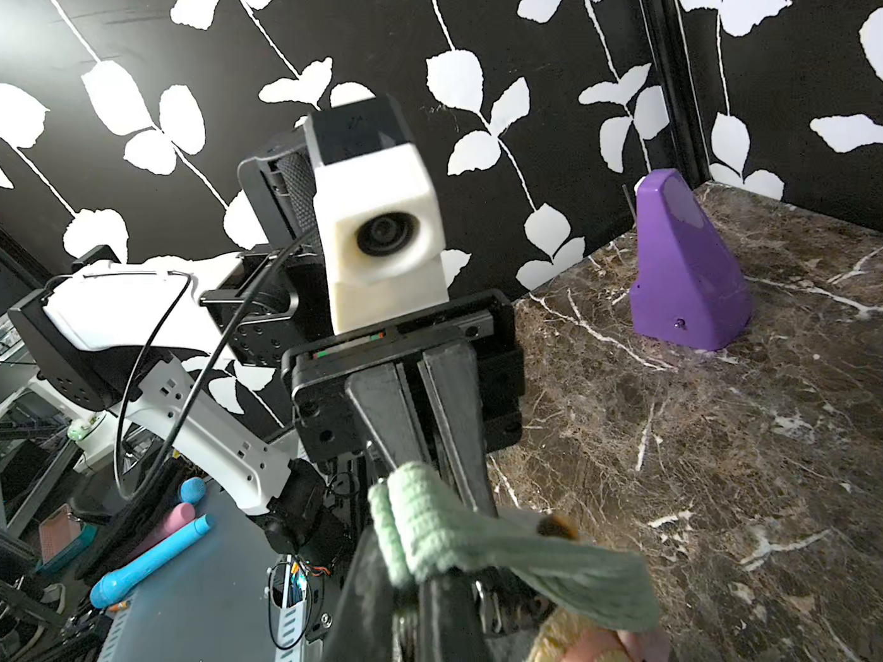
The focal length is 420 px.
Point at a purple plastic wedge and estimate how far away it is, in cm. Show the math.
Location: (686, 276)
Endpoints: (689, 347), (698, 202)
Span in the image = sqrt((698 - 689)**2 + (347 - 202)**2) = 145 px
Real span ~ 16.4 cm
Depth = focal length * real span / span in the image = 420 * 16.4 / 145 = 47.5 cm
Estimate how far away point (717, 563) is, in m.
0.361
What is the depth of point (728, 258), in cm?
48.0
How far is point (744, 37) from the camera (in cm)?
54.7
